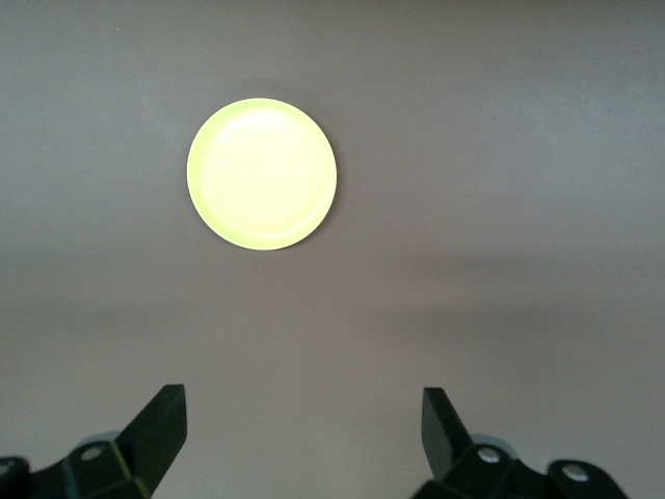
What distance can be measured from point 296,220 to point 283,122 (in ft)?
0.40

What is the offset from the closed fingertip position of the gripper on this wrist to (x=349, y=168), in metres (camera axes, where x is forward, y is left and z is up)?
(0.348, -0.029, 0.164)

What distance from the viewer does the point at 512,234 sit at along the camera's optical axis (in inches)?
20.73

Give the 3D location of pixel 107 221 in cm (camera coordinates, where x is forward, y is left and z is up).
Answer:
(52.4, 29.9, 3.8)

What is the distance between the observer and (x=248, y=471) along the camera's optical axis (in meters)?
0.59

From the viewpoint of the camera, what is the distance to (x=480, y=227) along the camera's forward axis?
0.53 metres

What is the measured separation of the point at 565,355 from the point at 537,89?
35.7 centimetres

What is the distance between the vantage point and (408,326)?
1.801 feet

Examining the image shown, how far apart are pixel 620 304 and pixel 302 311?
0.43m

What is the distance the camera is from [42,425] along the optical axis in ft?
1.89

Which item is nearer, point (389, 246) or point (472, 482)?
point (472, 482)

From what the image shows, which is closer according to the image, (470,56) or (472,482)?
(472,482)

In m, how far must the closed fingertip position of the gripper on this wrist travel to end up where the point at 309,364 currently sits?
0.41

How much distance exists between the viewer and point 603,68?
0.49 meters

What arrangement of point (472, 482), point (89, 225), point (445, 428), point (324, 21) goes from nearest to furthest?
point (472, 482) → point (445, 428) → point (324, 21) → point (89, 225)

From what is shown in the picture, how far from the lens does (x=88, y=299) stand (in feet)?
1.78

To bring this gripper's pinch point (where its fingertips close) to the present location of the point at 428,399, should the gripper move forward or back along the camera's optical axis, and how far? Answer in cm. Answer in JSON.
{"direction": "back", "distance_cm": 2.4}

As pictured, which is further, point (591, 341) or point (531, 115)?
point (591, 341)

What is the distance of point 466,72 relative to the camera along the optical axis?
0.49m

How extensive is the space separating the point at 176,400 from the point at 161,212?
16.94 inches

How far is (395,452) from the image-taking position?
1.914 feet

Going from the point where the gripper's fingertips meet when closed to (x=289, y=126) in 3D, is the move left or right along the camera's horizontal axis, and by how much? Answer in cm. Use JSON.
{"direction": "left", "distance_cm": 4.6}

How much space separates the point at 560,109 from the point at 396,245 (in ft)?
0.87

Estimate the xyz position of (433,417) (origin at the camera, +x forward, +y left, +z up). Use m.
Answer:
(0.129, -0.032, -0.054)

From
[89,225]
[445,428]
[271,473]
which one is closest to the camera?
[445,428]

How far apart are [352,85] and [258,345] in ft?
1.19

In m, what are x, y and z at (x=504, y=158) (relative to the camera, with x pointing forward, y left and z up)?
(0.509, -0.215, 0.118)
